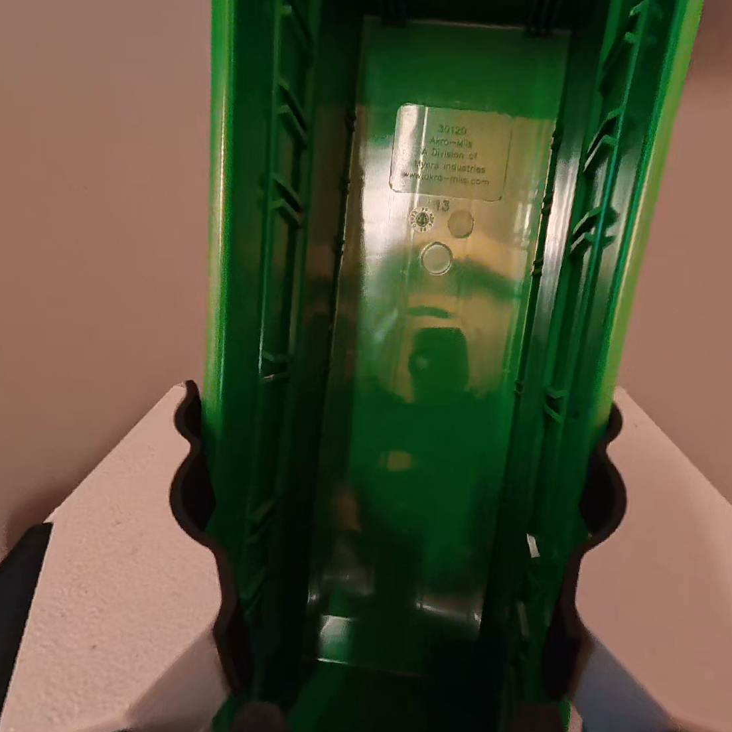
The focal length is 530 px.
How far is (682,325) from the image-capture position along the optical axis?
263 mm

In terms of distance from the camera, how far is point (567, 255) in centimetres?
15.1

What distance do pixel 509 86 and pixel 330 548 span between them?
0.17 metres

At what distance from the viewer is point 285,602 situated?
178 mm

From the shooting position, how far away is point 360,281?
19.4 cm

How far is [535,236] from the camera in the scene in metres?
0.18

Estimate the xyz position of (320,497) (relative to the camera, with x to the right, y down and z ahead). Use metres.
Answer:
(-0.016, 0.050, 0.198)

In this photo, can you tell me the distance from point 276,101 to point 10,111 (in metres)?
0.24

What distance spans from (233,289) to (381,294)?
0.249 ft

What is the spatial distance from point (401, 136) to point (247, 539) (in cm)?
14.1

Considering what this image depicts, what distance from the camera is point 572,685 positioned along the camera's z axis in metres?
0.07

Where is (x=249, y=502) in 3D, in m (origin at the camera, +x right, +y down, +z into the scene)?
(-0.031, 0.037, 0.143)

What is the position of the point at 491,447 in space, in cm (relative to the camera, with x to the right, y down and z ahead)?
(4.6, 3.0, 18.9)

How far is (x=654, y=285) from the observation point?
10.43 inches

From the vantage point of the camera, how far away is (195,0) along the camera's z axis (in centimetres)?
29.3

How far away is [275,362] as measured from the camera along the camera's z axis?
0.494 feet
